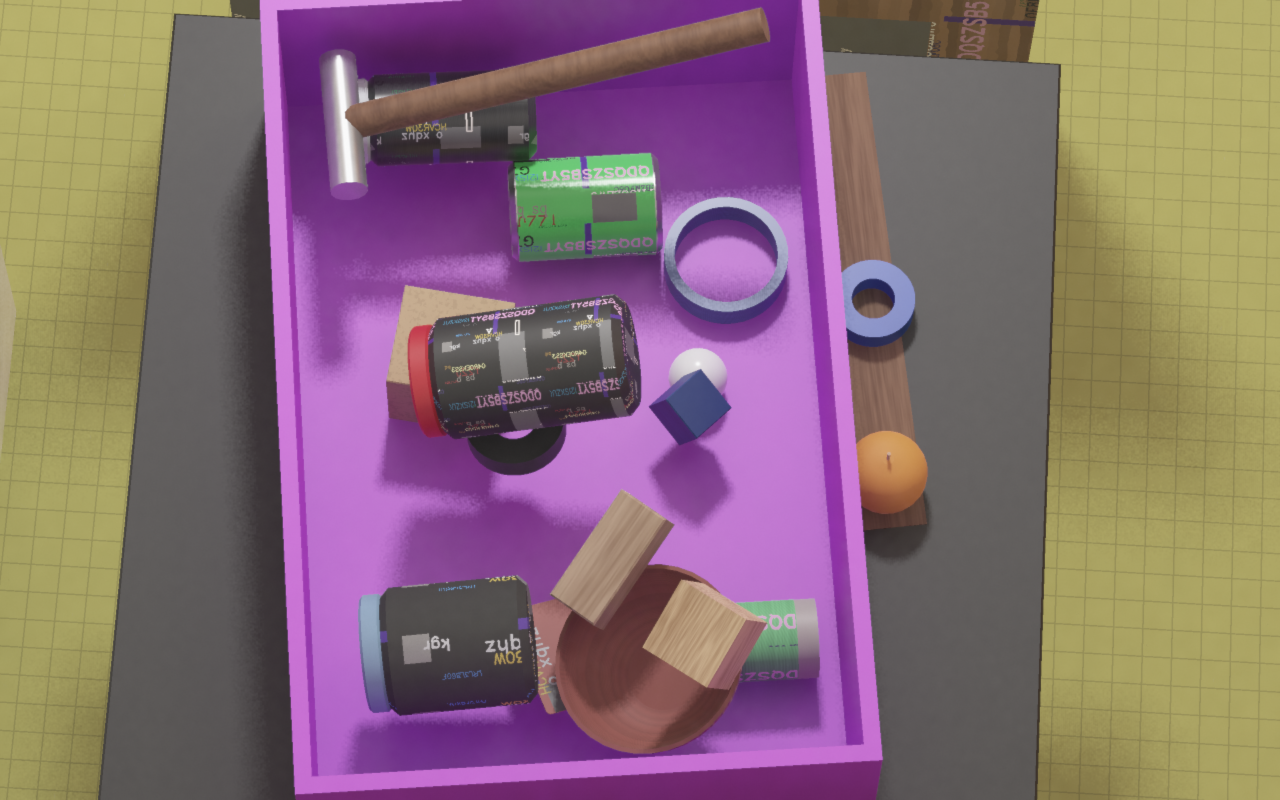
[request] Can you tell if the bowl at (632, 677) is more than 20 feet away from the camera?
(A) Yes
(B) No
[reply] (B) No
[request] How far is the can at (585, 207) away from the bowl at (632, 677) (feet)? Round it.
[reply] 1 foot
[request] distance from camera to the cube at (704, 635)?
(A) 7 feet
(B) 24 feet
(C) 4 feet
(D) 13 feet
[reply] (D) 13 feet
